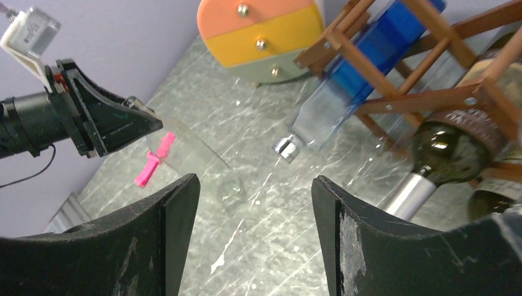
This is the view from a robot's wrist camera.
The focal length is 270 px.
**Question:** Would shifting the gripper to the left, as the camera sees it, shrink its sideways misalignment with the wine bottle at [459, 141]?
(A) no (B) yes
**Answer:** (A) no

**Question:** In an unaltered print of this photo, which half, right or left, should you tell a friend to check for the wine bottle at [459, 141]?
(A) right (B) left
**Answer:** (A) right

